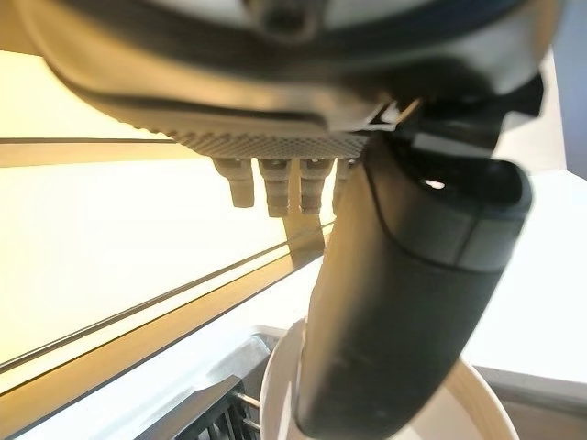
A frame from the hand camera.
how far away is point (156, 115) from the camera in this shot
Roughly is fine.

0.06 m.

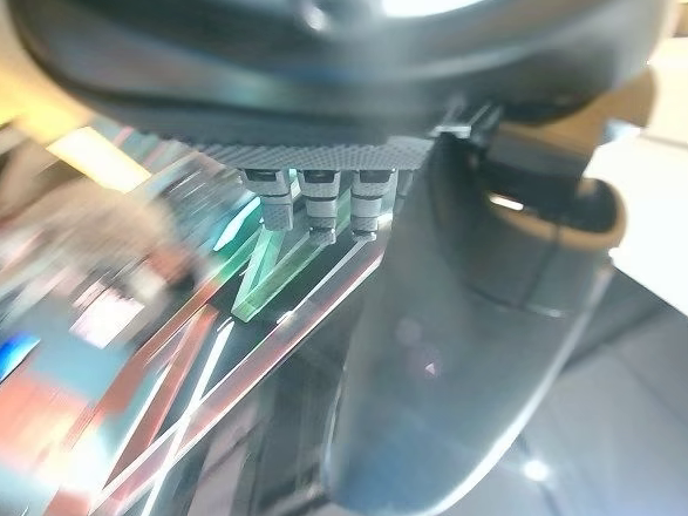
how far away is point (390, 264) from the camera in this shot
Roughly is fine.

0.07 m.

